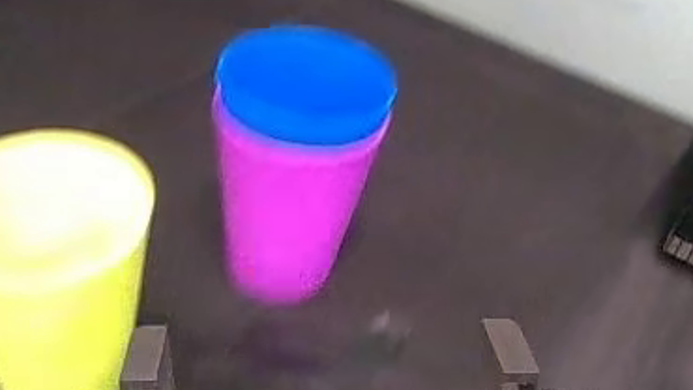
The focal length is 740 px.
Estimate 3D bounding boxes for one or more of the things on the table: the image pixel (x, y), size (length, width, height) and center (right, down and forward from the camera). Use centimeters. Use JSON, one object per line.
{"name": "magenta cup", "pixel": [289, 209], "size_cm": [5.8, 1.8, 8.2], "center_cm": [-2.4, 1.2, 27.5]}

